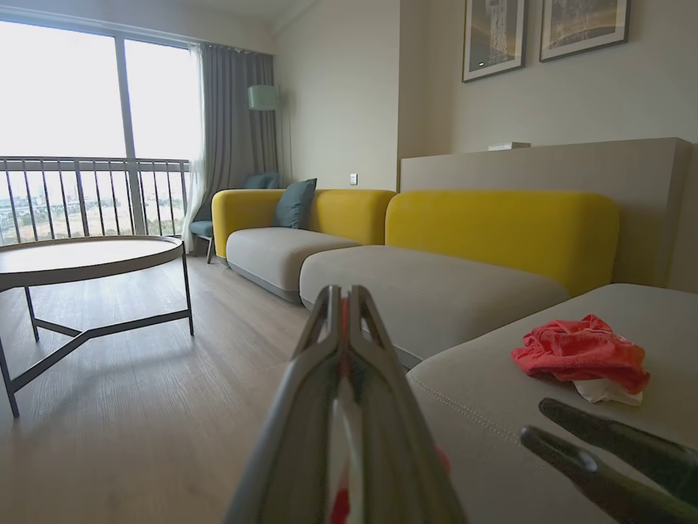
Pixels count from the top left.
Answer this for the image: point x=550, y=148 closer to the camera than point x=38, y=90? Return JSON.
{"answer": true}

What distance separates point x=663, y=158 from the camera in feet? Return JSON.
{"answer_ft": 4.0}

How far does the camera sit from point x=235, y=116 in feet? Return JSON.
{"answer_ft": 10.8}

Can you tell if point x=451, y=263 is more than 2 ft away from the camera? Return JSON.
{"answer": true}

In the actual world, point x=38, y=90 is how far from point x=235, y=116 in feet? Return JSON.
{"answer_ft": 4.9}

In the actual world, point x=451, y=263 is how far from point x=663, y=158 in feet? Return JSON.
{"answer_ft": 2.8}

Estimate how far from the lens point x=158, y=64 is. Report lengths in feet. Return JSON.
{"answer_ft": 10.0}

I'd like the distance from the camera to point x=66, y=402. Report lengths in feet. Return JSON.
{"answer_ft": 3.8}

